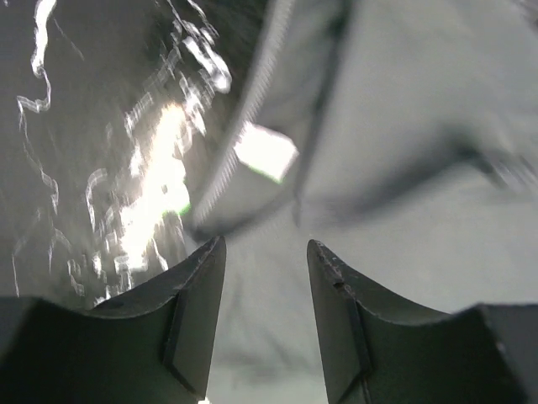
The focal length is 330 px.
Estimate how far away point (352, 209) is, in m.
0.23
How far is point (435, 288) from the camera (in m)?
0.25
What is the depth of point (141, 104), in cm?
19.5
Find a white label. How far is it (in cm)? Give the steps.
Position in the image: (262, 149)
Opposite edges: (240, 138), (291, 164)
Apparent size = sqrt((291 - 240)^2 + (164 - 138)^2) = 57 px
Physical size: about 3.6 cm
Depth = focal length * physical size / apparent size = 330 * 3.6 / 57 = 20.8 cm
